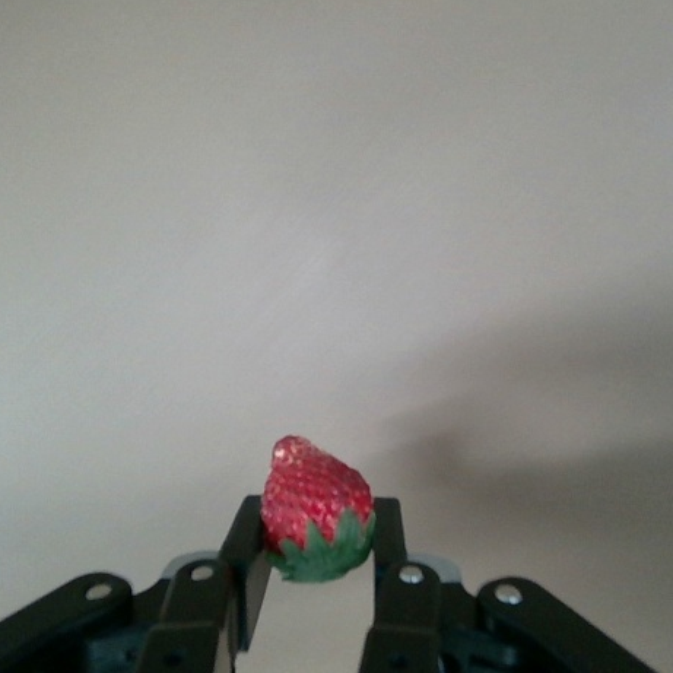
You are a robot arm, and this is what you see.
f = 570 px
Give your best guess for how wide the strawberry at column 317, row 504 is. I need it in cm. Tell me briefly.
I'd estimate 3 centimetres.
distance camera the strawberry at column 317, row 504
I need it in cm. Tell me briefly.
Roughly 14 centimetres.
